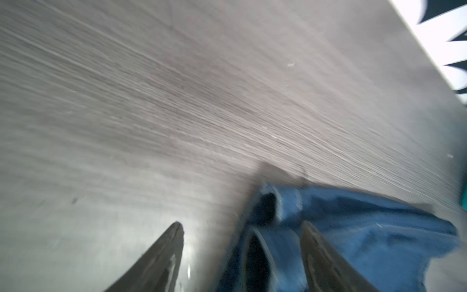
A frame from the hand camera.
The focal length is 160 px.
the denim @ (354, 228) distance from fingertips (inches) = 7.6
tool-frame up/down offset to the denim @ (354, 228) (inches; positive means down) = 3.8
